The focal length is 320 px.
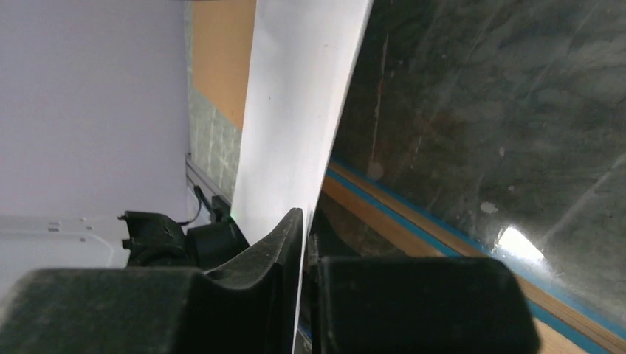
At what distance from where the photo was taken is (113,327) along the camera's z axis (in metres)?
0.030

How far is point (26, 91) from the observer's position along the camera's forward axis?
1.614 ft

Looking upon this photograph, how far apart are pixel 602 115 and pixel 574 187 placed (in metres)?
0.029

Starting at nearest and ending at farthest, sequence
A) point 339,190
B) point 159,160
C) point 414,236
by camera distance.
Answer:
point 414,236
point 339,190
point 159,160

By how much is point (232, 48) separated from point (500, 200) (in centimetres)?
35.9

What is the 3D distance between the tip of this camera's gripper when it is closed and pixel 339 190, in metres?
0.110

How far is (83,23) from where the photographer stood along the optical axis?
504mm

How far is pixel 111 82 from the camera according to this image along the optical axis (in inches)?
21.69

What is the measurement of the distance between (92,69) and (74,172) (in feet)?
0.604

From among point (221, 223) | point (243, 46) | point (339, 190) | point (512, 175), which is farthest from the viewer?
point (221, 223)

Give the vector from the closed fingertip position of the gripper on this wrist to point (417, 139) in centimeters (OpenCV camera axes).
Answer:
(6.4, -4.0, 4.1)

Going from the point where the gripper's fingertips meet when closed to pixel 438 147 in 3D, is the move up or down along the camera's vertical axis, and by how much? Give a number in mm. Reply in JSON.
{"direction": "up", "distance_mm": 35}

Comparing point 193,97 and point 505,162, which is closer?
point 505,162

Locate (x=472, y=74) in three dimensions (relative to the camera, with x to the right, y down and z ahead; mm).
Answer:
(76, -50, 158)

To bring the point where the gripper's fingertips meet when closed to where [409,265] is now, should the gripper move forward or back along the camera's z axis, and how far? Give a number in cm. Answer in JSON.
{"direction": "back", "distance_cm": 11.5}

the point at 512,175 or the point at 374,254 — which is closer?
the point at 512,175

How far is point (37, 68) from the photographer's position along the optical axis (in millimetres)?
491

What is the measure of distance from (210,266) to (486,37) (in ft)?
1.244

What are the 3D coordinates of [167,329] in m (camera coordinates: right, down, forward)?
(-0.014, 0.014, 0.029)

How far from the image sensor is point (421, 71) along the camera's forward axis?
18.1 centimetres

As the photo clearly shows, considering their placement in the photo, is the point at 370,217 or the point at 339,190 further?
the point at 339,190

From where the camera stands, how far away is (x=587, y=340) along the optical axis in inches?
5.13

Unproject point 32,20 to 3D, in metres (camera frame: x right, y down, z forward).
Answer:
(-0.425, -0.231, 0.472)

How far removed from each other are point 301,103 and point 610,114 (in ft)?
0.631

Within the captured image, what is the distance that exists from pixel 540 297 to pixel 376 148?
0.397 feet

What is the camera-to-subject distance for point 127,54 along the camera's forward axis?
55.0 cm

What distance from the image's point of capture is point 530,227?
0.473ft
